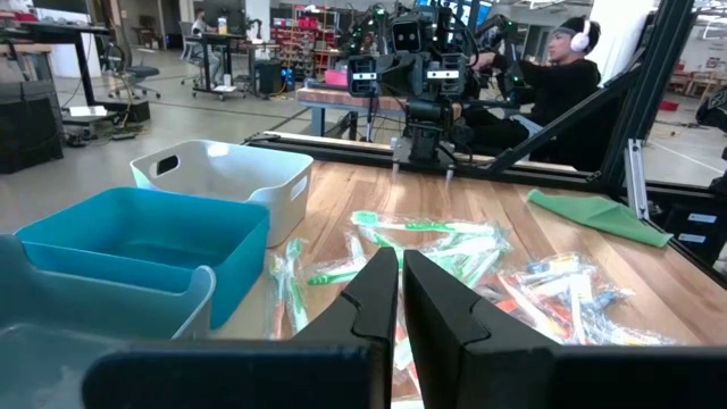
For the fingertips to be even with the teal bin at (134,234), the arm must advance 29.6 centimeters.
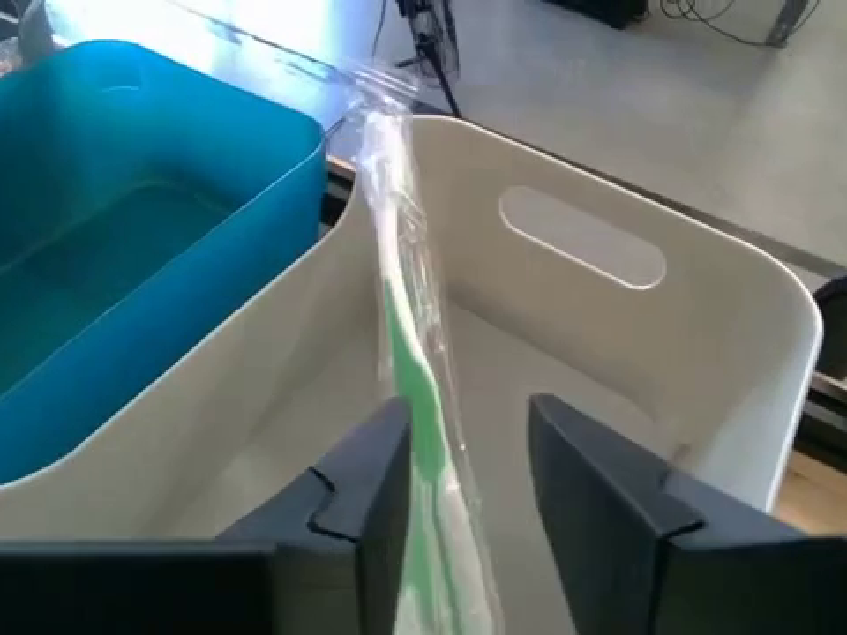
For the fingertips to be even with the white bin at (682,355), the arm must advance 7.0 centimeters.
